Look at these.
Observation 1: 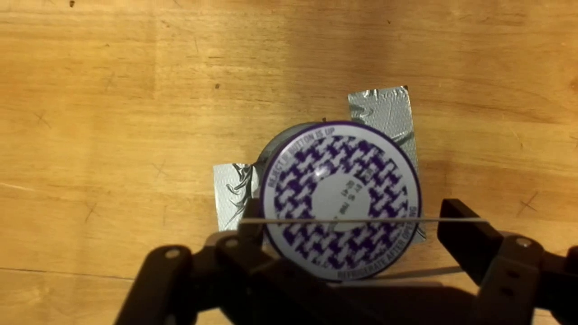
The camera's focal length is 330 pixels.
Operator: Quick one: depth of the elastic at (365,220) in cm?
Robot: 14.5
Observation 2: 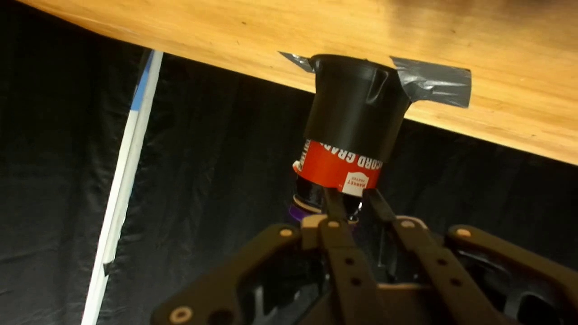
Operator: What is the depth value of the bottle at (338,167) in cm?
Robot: 27.0
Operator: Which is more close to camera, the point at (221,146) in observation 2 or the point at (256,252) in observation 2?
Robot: point at (256,252) in observation 2
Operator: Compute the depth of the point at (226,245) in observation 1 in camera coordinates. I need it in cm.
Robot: 11.3
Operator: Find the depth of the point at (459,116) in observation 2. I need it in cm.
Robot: 37.1
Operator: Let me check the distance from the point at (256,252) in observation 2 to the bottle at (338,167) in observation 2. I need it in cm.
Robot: 17.2
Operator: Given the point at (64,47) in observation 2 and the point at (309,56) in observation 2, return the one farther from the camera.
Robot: point at (64,47) in observation 2
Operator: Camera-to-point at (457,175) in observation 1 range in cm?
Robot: 26.0
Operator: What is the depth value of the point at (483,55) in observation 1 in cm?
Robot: 26.2
